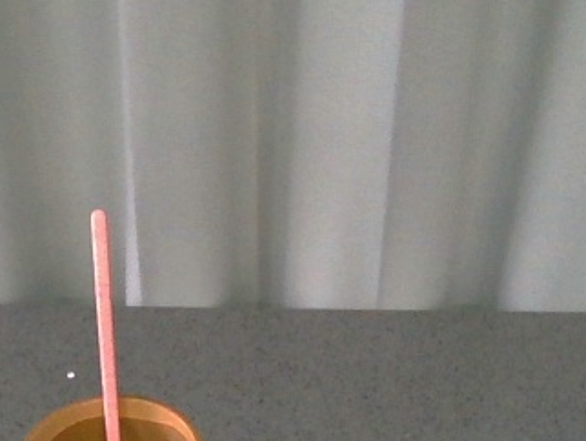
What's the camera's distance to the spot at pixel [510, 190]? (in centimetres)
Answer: 62.5
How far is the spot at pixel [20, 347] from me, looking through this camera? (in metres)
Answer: 0.574
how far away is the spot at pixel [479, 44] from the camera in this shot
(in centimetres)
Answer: 55.6
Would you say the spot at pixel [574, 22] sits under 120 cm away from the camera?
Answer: Yes.
